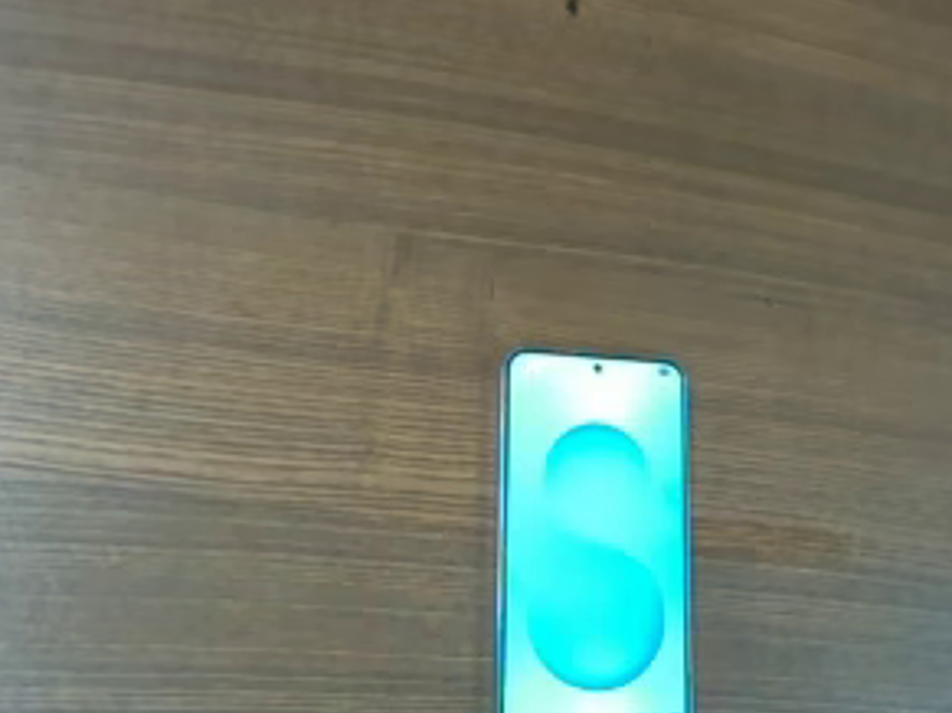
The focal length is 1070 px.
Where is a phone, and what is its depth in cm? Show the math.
Pixel: (593, 600)
Endpoints: (502, 557), (688, 557)
Size in the image = 688 - 502 = 186 px
Real size ~ 6.9 cm
Distance from the camera = focal length * real size / size in the image = 1070 * 6.9 / 186 = 39.7 cm
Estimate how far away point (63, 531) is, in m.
0.335
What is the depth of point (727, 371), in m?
0.413
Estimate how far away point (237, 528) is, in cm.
35.0
